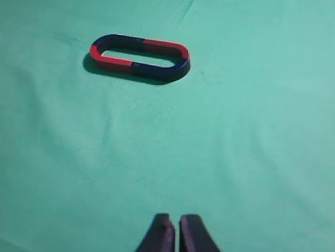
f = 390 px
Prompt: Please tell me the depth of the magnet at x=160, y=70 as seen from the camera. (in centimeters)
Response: 54.5 centimeters.

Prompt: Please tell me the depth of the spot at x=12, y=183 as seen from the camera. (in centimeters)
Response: 46.9 centimeters.

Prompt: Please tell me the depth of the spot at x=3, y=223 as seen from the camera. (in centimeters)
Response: 44.1 centimeters.

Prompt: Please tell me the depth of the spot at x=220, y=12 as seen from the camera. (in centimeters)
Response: 61.9 centimeters.

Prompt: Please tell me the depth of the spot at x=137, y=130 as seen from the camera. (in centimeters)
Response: 50.9 centimeters.

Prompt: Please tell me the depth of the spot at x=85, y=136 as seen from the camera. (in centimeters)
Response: 49.8 centimeters.

